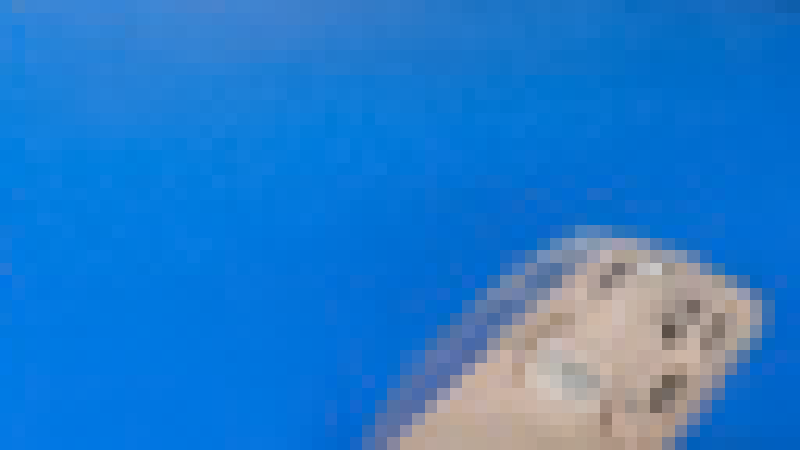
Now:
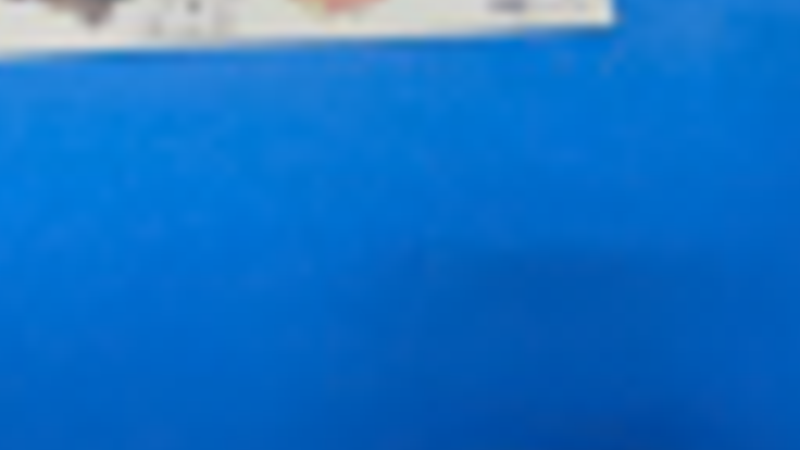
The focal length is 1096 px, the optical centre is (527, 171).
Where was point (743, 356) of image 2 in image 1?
[599, 146]
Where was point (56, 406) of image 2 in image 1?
[96, 187]
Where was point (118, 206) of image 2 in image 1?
[144, 75]
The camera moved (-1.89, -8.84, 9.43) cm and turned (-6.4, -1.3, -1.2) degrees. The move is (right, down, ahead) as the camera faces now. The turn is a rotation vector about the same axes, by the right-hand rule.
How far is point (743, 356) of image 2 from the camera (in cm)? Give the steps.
In image 1: (599, 146)
Lens distortion: small
Without the rotation = (599, 146) rotated by (6.4, 1.3, 1.2) degrees = (627, 24)
Shift in y = 24 − 356 = -332 px
Pixels from centre = 24 − 171 = -147 px
Depth = (focal length × move down − pixels from centre × move ahead) / shift = (1096 × (-8.84) − (-147) × 9.43) / (-332) = (-9688.64 − (-1386.21)) / (-332) = -8302.43 / (-332) = 25.0 cm
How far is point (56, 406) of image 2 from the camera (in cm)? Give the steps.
In image 1: (96, 187)
Lens distortion: too large to triangulate
Depth by eye ≈ 23.2 cm
